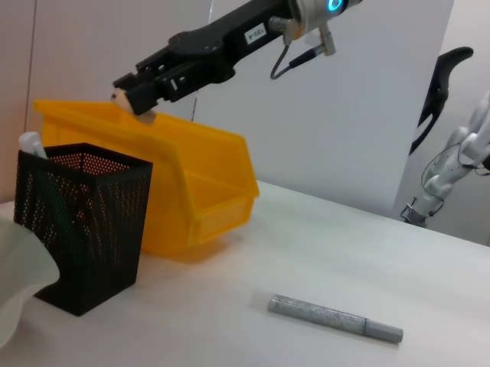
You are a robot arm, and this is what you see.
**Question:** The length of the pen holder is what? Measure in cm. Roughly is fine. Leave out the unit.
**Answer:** 14

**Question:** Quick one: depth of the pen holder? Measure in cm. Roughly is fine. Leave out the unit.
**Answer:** 33

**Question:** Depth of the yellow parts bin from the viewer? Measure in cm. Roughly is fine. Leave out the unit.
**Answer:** 56

